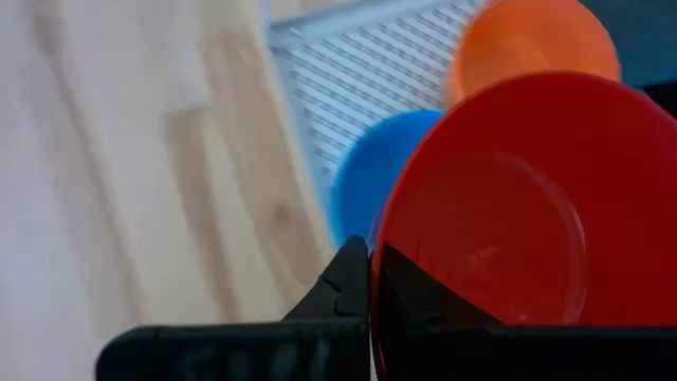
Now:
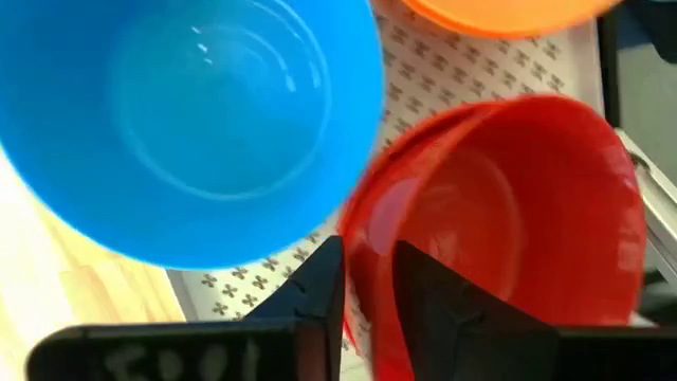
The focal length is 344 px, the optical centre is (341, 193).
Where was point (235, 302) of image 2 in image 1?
hidden
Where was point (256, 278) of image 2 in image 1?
hidden
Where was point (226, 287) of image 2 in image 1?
hidden
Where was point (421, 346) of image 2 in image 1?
on the gripper
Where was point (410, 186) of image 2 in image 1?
moved
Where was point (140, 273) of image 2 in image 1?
hidden
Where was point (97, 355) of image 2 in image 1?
on the gripper
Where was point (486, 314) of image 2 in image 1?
on the gripper
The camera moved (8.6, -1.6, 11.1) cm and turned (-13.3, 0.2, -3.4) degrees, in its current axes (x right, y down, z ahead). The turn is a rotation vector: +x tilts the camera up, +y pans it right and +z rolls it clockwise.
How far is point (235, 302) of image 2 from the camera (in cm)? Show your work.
In image 1: hidden, so can't triangulate
Depth ≈ 17.6 cm
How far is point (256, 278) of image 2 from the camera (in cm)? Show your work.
In image 1: hidden, so can't triangulate
Depth ≈ 17.4 cm
